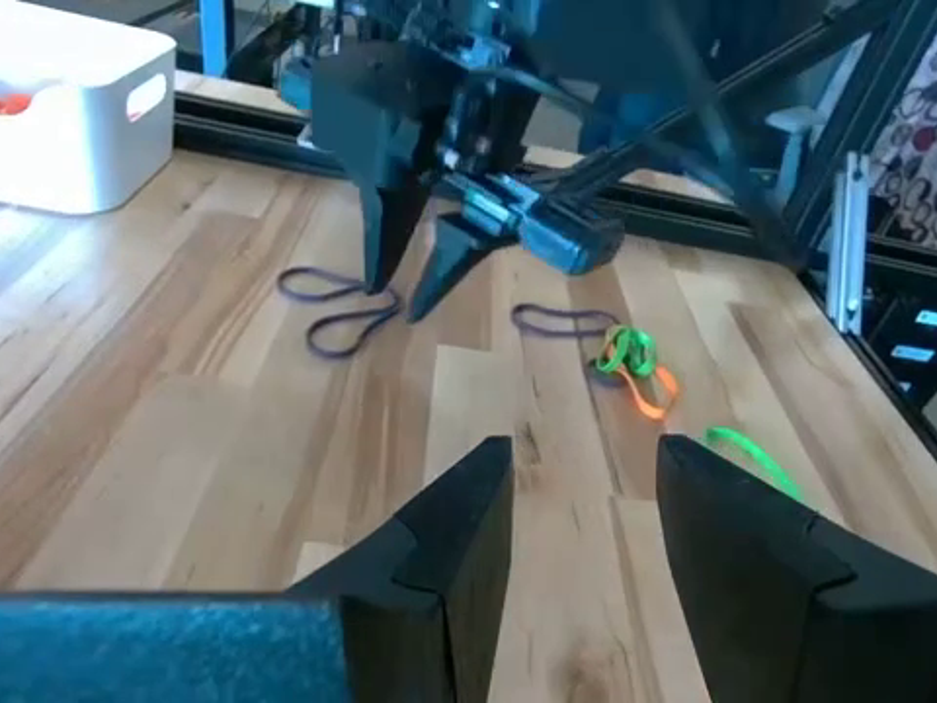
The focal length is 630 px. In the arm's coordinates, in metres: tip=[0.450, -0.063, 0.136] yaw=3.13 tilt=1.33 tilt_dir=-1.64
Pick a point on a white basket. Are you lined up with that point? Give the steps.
White basket: pixel (65, 157)
Where the gripper would land if lowered straight down: below the image
Offset right in the image ≈ -0.270 m
Offset up in the image ≈ 0.283 m
Image right, in the arm's axes = (cos(yaw), sin(yaw)) = (cos(3.13), sin(3.13)) = (-1.000, 0.012)
Image up, in the arm's axes = (-sin(yaw), cos(yaw)) = (-0.012, -1.000)
Move = offset right × image right + offset up × image up = -0.270 × (-1.000, 0.012) + 0.283 × (-0.012, -1.000) = (0.267, -0.286) m
Goal = tip + move = (0.450, -0.063) + (0.267, -0.286) = (0.717, -0.349) m
Length of the move = √(0.267² + (-0.286)²) = 0.391 m
Lined up (within 0.02 m)? 0.391 ≥ 0.02, so no
